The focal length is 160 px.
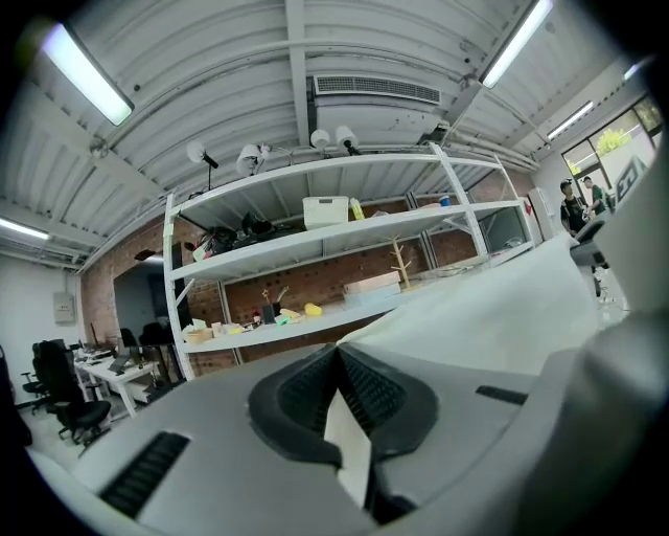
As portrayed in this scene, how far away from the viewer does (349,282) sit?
1371 mm

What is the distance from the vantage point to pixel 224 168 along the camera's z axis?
1299mm

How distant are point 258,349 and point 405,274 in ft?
4.372

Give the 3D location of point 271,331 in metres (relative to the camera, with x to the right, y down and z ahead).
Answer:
(-0.282, 0.284, 0.645)

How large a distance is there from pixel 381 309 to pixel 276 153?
167.3 centimetres

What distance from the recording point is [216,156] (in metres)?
1.319

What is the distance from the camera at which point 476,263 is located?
784mm

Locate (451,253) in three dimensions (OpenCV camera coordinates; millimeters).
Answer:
(1280, -151, 1507)

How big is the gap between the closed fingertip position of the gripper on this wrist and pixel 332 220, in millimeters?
728

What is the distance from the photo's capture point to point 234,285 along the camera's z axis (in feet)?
4.171

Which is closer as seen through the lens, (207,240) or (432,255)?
(207,240)

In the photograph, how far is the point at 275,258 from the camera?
3.067ft

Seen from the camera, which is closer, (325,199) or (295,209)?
(325,199)

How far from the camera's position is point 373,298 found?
77.0cm

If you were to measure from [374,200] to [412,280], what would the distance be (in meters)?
0.818

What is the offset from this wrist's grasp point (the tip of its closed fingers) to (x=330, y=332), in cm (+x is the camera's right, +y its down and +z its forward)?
(-4.2, 51.3, 120.7)

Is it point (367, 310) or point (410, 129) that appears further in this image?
point (410, 129)

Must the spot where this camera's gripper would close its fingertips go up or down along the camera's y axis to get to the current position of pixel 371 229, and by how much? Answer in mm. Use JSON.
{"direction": "up", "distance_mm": 262}

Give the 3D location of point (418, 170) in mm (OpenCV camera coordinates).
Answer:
(657, -765, 1038)

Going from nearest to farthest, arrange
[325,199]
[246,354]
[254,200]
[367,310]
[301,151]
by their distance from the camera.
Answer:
[367,310] → [325,199] → [254,200] → [246,354] → [301,151]

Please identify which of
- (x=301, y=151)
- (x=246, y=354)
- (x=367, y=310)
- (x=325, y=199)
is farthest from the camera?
(x=301, y=151)

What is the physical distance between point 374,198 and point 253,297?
4.712 feet

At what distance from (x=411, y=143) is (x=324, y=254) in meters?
1.727

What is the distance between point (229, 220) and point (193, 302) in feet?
2.973

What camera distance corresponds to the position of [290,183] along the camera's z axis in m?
0.914

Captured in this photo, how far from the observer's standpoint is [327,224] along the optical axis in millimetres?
787

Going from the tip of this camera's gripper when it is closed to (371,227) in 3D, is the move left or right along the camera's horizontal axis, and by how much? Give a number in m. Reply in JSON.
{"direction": "right", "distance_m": 0.181}
